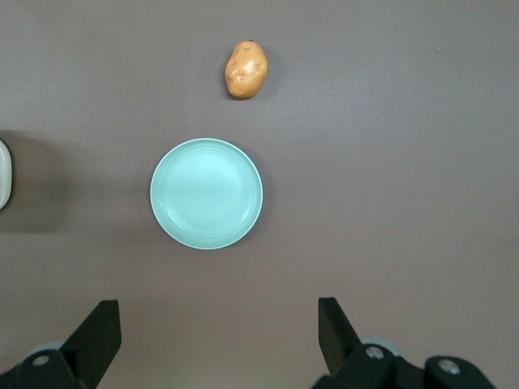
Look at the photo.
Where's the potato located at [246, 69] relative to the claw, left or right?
right
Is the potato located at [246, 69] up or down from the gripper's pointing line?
Up
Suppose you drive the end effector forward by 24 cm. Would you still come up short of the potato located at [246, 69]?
Yes
